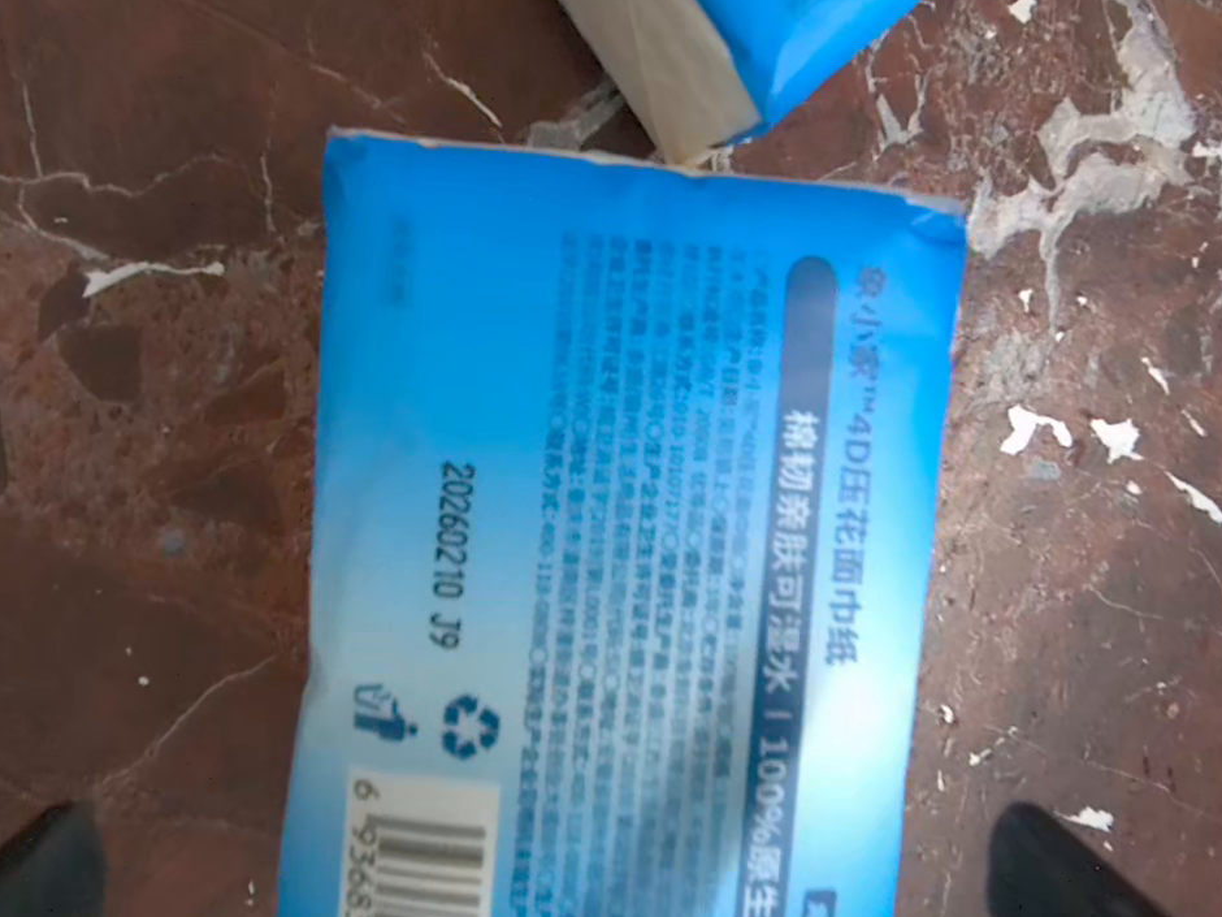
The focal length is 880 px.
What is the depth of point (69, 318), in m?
0.173
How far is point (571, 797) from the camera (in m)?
0.117
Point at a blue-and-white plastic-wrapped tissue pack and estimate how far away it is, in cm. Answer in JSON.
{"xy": [633, 364], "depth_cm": 11.6}
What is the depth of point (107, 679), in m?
0.175
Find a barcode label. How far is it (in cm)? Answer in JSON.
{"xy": [417, 825], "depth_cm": 11.6}
